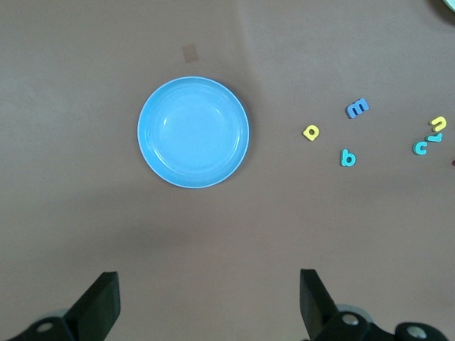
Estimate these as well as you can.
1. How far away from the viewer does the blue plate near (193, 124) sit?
roughly 55.8 cm
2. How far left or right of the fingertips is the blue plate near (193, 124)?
5.8 cm to the left
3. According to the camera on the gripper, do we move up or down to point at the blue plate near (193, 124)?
up
